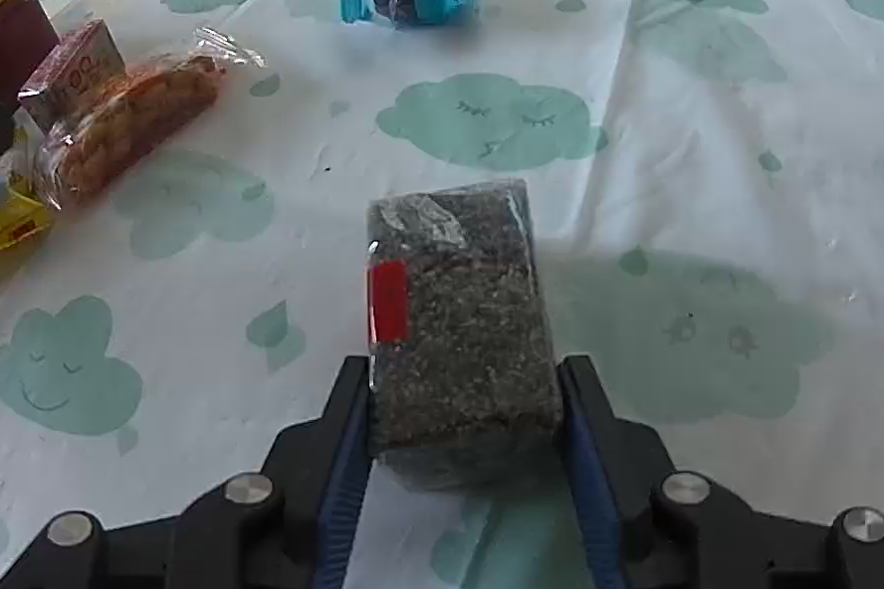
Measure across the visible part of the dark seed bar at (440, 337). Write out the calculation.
Real size ≈ 3.3 cm
Edge pixels: (368, 348), (548, 322)
Size in the image = √((548 − 368)² + (348 − 322)²) = 182 px
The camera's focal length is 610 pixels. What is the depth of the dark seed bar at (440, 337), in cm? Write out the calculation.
Distance from the camera = focal length × real size ÷ size in the image = 610 × 3.3 ÷ 182 = 11.1 cm
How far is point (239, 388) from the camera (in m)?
0.140
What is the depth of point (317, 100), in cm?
21.0
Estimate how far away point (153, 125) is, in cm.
20.2
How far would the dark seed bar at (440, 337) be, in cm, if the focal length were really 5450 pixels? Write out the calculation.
Distance from the camera = focal length × real size ÷ size in the image = 5450 × 3.3 ÷ 182 = 98.8 cm
